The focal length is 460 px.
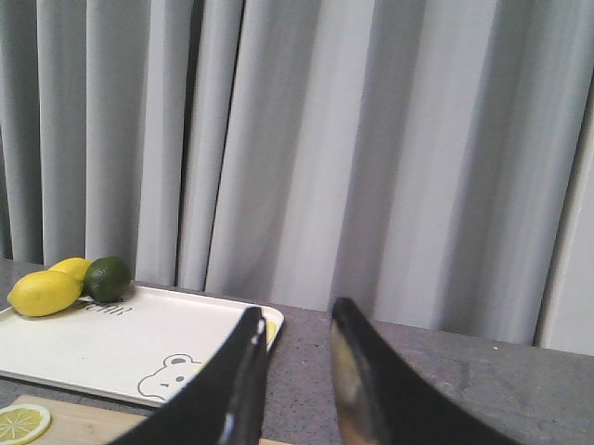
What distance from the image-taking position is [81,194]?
0.856 meters

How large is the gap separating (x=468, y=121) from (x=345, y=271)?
30.4 centimetres

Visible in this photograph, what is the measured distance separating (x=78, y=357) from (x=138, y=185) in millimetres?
348

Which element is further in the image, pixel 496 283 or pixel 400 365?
pixel 496 283

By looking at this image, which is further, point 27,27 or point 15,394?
point 27,27

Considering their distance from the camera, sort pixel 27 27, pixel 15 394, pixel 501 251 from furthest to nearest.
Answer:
pixel 27 27 > pixel 501 251 > pixel 15 394

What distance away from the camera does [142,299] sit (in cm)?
73.3

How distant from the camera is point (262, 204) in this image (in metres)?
0.791

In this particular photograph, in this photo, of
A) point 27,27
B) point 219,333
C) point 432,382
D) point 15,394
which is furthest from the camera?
point 27,27

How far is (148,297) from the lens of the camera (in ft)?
2.437

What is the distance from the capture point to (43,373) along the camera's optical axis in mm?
524

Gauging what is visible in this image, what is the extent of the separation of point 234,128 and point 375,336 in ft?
2.186

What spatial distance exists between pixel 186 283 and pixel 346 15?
51.1 centimetres

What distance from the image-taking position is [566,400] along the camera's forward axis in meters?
0.573

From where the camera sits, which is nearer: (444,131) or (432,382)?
(432,382)

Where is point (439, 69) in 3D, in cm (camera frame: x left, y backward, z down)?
(-21.4, -67.7, -21.1)

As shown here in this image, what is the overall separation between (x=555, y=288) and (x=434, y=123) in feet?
1.013

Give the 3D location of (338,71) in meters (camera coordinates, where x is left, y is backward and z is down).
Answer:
(-0.068, -0.699, -0.214)

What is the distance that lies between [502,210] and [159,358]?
547mm

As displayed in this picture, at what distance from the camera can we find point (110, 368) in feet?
1.791

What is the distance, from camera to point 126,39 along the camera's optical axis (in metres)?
0.761

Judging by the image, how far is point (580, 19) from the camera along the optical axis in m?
0.625

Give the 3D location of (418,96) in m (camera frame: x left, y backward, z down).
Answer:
(-0.189, -0.698, -0.175)
